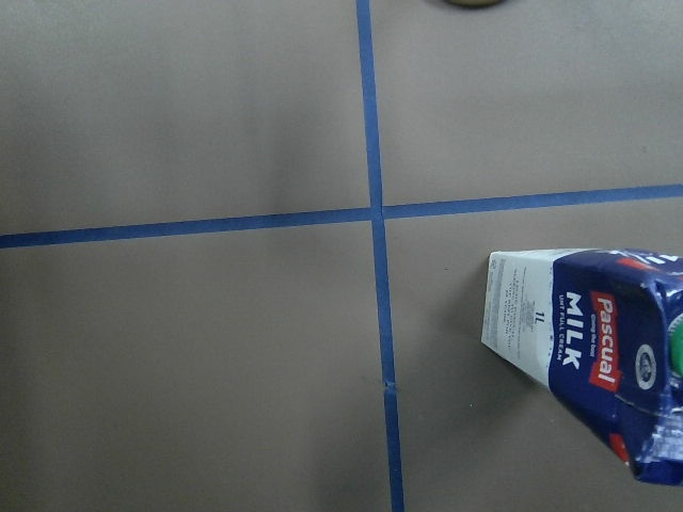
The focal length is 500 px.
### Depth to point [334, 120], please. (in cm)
Somewhere near 36.5 centimetres.

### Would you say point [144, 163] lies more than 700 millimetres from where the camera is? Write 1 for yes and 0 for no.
0

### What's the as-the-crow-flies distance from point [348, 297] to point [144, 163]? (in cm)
I get 18.0 centimetres.

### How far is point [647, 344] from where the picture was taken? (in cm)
19.6 centimetres from the camera.

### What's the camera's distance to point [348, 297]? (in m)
That's 0.373 metres.

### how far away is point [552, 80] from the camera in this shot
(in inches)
Approximately 14.3 inches.

